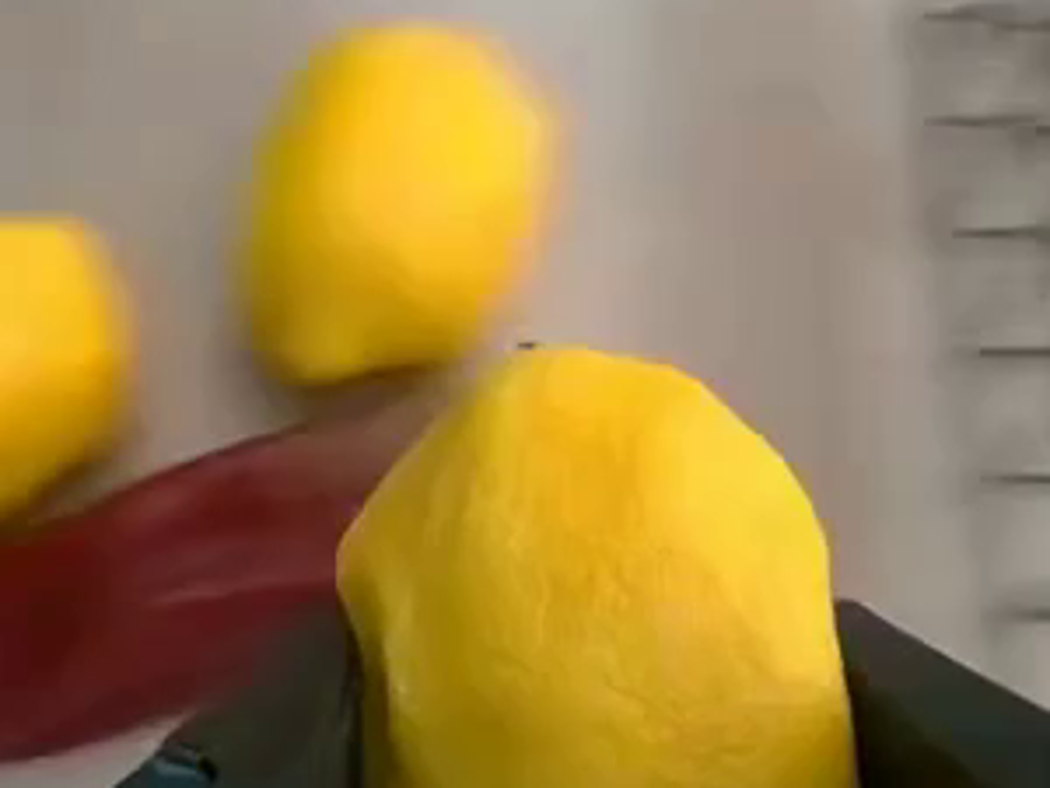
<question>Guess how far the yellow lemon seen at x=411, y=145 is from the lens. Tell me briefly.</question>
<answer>Along the camera's viewing axis, the yellow lemon seen at x=411, y=145 is 18.3 cm out.</answer>
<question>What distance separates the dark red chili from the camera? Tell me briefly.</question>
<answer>The estimated depth of the dark red chili from the camera is 17.4 cm.</answer>
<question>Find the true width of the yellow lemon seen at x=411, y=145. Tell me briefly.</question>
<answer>Side to side, the width of the yellow lemon seen at x=411, y=145 is about 4.6 cm.</answer>
